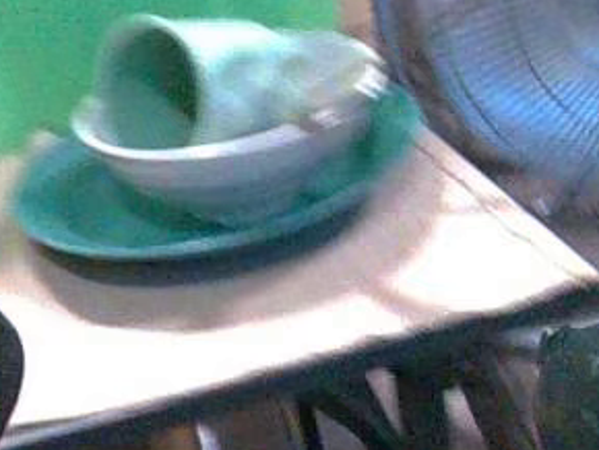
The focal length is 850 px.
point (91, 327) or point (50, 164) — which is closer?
point (91, 327)

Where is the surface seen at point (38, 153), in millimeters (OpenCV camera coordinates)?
(-170, -46, 534)

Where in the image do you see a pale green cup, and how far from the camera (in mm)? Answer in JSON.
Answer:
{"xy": [201, 73], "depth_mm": 396}

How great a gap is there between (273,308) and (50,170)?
0.220m

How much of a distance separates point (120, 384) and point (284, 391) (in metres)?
0.064

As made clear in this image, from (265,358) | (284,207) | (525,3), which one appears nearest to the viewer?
(265,358)

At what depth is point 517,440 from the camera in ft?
2.538

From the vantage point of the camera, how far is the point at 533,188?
782 millimetres

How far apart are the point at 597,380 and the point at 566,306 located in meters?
0.267

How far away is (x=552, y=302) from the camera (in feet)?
1.120

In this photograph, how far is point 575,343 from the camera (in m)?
0.095

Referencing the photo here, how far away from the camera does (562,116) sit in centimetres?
72.8

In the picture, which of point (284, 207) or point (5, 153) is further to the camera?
point (5, 153)

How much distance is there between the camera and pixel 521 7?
68.5 cm

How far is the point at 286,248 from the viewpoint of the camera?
0.394 metres

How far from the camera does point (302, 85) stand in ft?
1.340

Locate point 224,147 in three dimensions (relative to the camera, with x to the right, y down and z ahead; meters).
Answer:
(-0.034, -0.034, 0.378)
